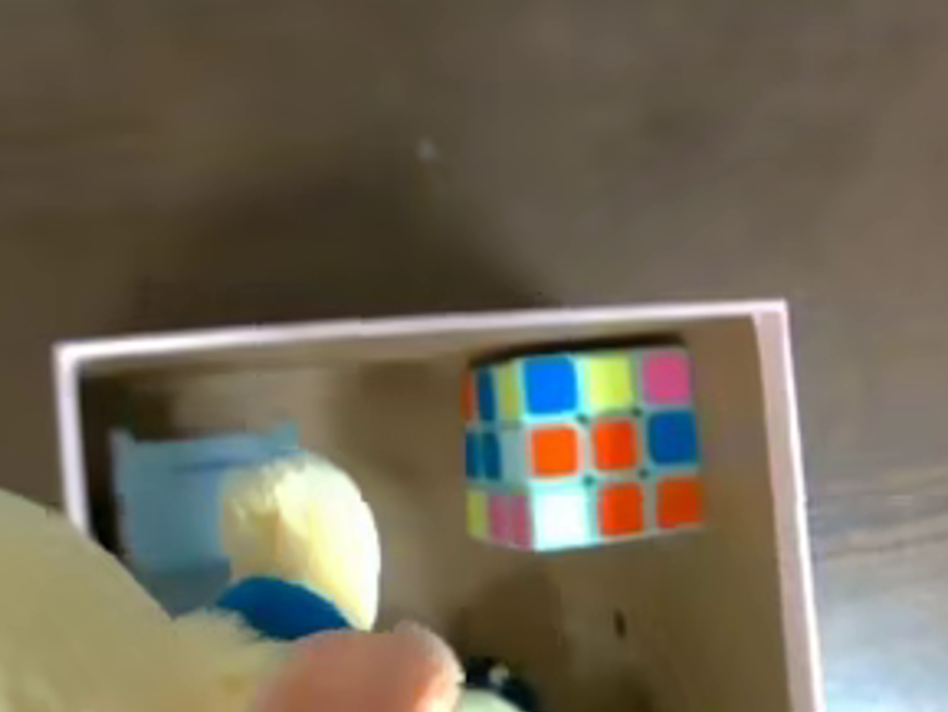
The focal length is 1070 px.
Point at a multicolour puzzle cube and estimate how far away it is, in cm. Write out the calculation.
Position in the image: (582, 467)
Edge pixels: (466, 457), (695, 441)
Size in the image = √((695 - 466)² + (457 - 441)²) = 230 px
True size ≈ 7.1 cm
Depth = focal length · true size / size in the image = 1070 · 7.1 / 230 = 33.0 cm
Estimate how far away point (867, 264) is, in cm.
40.6
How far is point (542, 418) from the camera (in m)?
0.310
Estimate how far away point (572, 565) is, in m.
0.375
